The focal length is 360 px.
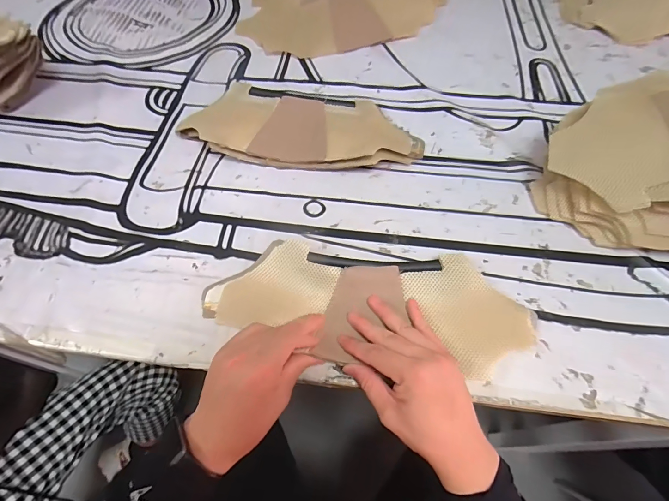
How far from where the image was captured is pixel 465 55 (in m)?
0.642

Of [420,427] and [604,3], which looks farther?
[604,3]

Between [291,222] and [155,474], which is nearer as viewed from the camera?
[155,474]

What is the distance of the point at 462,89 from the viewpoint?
60.4 centimetres

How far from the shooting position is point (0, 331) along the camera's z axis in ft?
1.299

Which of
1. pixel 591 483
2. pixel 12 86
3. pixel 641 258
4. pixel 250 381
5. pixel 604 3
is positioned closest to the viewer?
pixel 250 381

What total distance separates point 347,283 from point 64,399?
1.856ft

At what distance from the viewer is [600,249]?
45.4 centimetres

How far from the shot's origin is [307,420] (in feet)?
2.908

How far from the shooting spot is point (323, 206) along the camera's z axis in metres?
0.489

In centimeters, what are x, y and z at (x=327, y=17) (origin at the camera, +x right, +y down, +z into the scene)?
(-1.2, -43.4, 66.7)

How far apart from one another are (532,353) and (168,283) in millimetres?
422

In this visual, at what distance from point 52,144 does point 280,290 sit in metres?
0.441

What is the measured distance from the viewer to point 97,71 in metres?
0.620

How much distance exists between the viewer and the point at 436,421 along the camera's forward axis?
0.308m

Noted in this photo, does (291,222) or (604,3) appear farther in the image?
(604,3)

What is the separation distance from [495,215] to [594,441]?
16.37 inches

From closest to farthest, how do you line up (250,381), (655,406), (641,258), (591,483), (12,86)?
1. (250,381)
2. (655,406)
3. (641,258)
4. (12,86)
5. (591,483)

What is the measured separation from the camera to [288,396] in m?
0.341

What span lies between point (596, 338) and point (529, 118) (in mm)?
350

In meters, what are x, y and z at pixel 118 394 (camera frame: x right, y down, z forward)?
(-0.393, 0.263, 0.653)

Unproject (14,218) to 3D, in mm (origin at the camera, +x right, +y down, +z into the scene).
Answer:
(-426, -43, 476)

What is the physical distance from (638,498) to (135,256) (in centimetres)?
97.4
